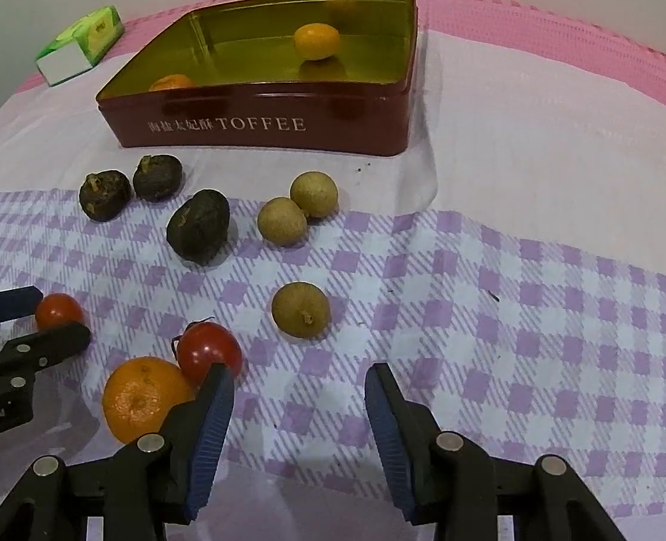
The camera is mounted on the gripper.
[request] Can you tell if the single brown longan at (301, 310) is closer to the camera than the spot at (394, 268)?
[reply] yes
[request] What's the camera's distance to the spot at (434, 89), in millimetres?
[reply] 247 millimetres
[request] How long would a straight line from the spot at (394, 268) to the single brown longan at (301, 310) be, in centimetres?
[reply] 5.3 centimetres
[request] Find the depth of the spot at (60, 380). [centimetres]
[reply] 16.0 centimetres
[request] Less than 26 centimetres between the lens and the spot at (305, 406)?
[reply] yes
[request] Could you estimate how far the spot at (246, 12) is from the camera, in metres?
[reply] 0.296 metres
